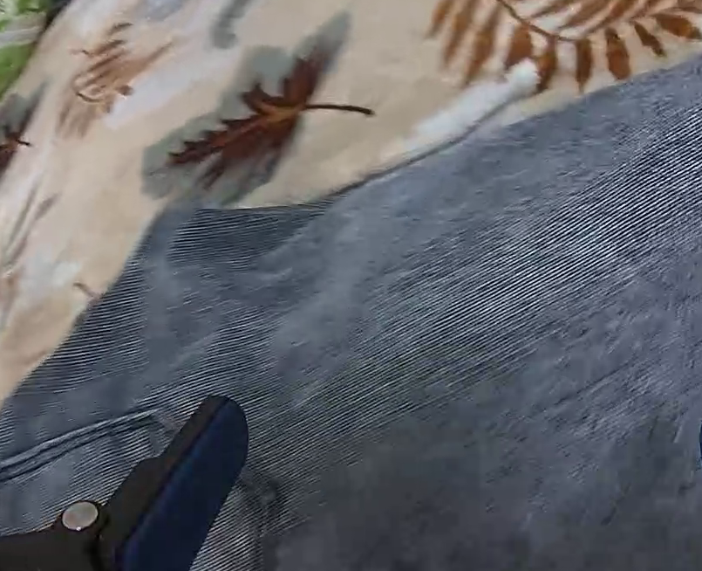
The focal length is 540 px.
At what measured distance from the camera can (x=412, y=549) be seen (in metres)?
0.14

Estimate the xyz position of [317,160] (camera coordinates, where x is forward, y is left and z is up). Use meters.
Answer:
(0.242, 0.016, 0.057)

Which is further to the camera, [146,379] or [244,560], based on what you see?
[146,379]

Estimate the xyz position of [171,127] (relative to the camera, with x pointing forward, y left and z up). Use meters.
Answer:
(0.318, 0.118, 0.096)

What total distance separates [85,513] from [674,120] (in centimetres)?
18.6

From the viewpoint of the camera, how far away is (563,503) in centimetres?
13.1

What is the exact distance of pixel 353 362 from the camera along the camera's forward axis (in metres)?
0.18

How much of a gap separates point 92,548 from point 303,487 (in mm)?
104

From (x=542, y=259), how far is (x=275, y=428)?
4.19 inches

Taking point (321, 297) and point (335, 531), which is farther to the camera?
point (321, 297)

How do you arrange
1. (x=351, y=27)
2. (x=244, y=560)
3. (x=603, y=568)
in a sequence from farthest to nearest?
(x=351, y=27), (x=244, y=560), (x=603, y=568)

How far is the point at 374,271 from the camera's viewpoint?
184 millimetres

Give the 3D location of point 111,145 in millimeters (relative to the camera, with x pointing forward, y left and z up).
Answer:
(348, 176, 94)

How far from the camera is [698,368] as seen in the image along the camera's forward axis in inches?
4.84

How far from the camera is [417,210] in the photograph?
0.600ft

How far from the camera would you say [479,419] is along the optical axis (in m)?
0.15

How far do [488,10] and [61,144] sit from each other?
1.151 feet

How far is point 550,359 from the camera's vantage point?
0.15 m

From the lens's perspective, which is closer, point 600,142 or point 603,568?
point 603,568

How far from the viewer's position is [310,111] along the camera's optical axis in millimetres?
260

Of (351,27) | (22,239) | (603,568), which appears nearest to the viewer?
(603,568)

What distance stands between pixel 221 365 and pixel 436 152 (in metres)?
0.12

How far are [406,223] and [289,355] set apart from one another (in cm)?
6.3
